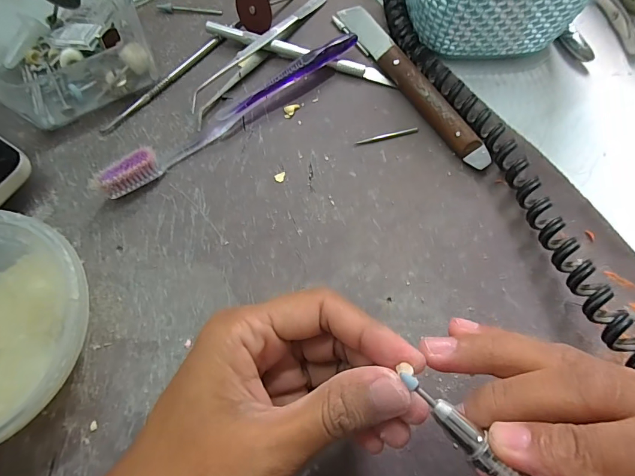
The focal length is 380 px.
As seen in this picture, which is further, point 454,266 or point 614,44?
point 614,44

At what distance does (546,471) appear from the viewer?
4.37 inches

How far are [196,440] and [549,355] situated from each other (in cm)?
12.6

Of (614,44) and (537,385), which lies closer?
(537,385)

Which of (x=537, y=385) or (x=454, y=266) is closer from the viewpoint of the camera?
(x=537, y=385)

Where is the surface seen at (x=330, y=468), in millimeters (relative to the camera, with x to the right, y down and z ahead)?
(6, 109, 186)

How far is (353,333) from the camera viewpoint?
149 millimetres

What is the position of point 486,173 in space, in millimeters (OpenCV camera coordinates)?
(105, -40, 236)

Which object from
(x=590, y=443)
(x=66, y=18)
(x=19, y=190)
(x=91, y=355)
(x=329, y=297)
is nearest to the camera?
(x=590, y=443)

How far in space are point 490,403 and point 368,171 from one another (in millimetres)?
145

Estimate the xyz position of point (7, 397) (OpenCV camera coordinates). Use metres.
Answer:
(-0.127, 0.065, 0.158)

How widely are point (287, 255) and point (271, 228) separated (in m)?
0.019

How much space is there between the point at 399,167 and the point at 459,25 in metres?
0.096

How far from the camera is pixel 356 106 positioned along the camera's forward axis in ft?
0.821

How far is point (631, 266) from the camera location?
0.216 metres

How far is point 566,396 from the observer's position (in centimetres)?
12.0

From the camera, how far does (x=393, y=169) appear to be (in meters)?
0.236

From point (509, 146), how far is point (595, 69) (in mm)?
115

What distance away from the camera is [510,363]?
0.138 m

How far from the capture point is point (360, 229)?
8.81 inches

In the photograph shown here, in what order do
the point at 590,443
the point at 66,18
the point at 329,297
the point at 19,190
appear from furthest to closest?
1. the point at 66,18
2. the point at 19,190
3. the point at 329,297
4. the point at 590,443

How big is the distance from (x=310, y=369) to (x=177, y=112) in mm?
183

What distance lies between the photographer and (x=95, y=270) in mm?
214
